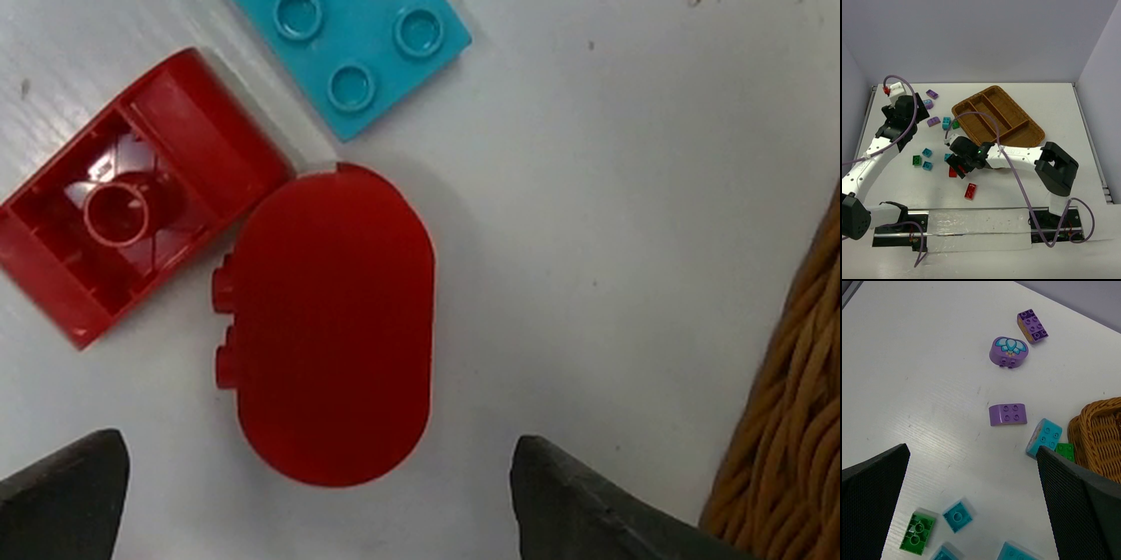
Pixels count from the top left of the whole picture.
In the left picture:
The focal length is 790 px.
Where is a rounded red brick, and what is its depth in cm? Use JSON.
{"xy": [332, 321], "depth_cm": 15.4}
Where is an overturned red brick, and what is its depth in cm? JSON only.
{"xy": [131, 199], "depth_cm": 15.9}
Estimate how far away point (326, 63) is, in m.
0.15
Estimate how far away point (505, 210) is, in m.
0.17
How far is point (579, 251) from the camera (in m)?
0.18
